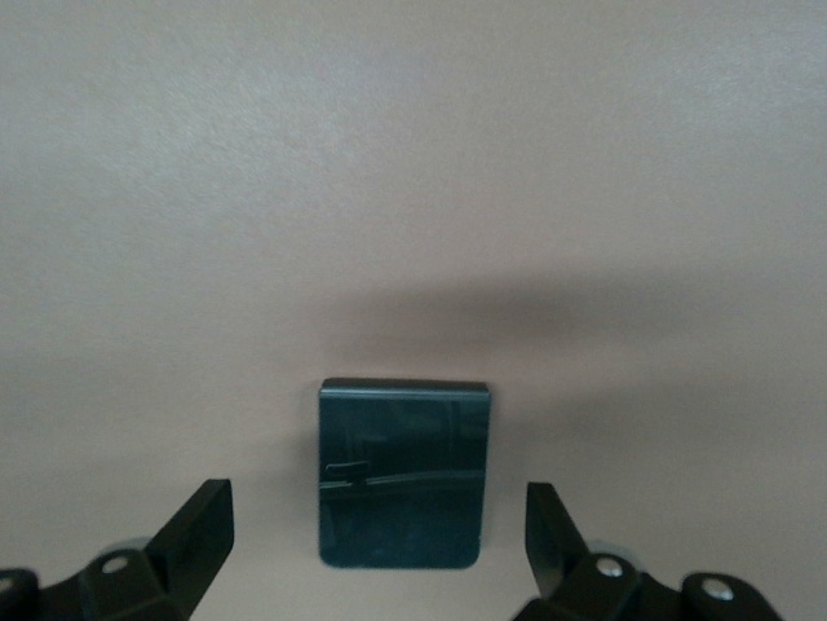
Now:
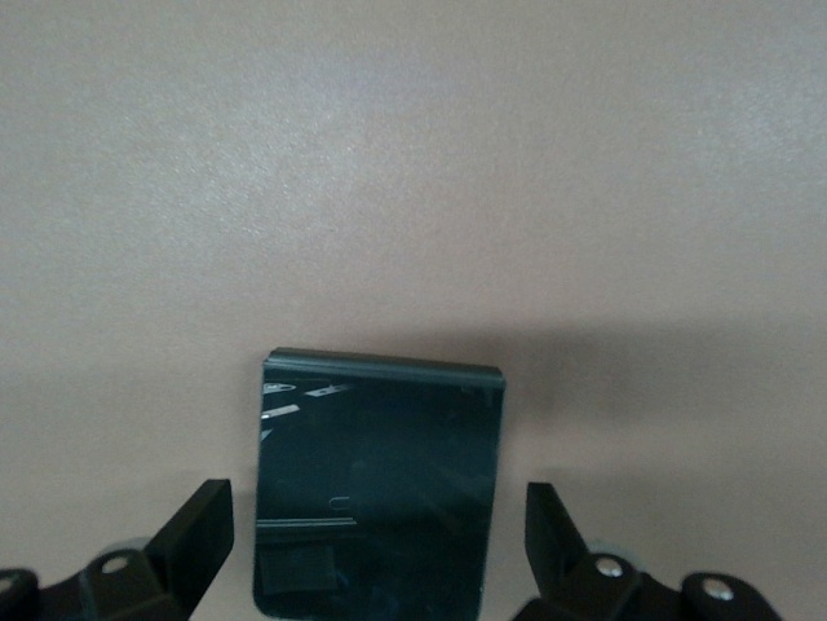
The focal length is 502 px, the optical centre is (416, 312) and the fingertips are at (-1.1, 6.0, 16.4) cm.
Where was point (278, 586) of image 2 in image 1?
[337, 536]
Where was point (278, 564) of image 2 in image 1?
[337, 515]
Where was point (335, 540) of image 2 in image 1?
[373, 497]
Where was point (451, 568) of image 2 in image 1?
[457, 522]
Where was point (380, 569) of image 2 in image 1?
[407, 522]
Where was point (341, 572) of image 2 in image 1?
[380, 524]
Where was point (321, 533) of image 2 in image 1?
[364, 497]
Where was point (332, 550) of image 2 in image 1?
[373, 508]
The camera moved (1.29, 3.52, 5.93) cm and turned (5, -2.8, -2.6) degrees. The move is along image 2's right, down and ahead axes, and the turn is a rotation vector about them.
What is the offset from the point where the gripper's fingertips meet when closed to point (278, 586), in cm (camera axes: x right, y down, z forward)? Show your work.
Match in image 1: (337, 536)
Lens distortion: small
Without the rotation = (337, 536) rotated by (-5, 2.8, 2.6) degrees = (348, 585)
Parallax in x = 348 − 278 = 70 px
Pixels from centre = 348 − 416 = -68 px
Depth = (focal length × move right − pixels from centre × move ahead) / parallax = (502 × 1.29 − (-68) × 5.93) / 70 = (647.58 − (-403.24)) / 70 = 1050.82 / 70 = 15.0 cm
Right of the camera = (x − centre x) × depth / focal length = (278 − 416) × 15.0 / 502 = -4.1 cm
Down from the camera = (y − centre y) × depth / focal length = (586 − 312) × 15.0 / 502 = 8.2 cm
Offset = (right, down, depth) − fingertips = (-4.1, 8.2, 15.0) − (-1.1, 6.0, 16.4) = (-3.0, 2.2, -1.4) cm
Between the fingers? no
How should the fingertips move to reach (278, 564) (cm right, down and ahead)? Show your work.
Match in image 1: (337, 515)
Lens distortion: small
Without the rotation = (337, 515) rotated by (-5, 2.8, 2.6) degrees = (349, 563)
Parallax in x = 349 − 278 = 71 px
Pixels from centre = 349 − 416 = -67 px
Depth = (focal length × move right − pixels from centre × move ahead) / parallax = (502 × 1.29 − (-67) × 5.93) / 71 = (647.58 − (-397.31)) / 71 = 1044.89 / 71 = 14.7 cm
Right of the camera = (x − centre x) × depth / focal length = (278 − 416) × 14.7 / 502 = -4.0 cm
Down from the camera = (y − centre y) × depth / focal length = (564 − 312) × 14.7 / 502 = 7.4 cm
Offset = (right, down, depth) − fingertips = (-4.0, 7.4, 14.7) − (-1.1, 6.0, 16.4) = (-2.9, 1.4, -1.7) cm
Between the fingers? maybe
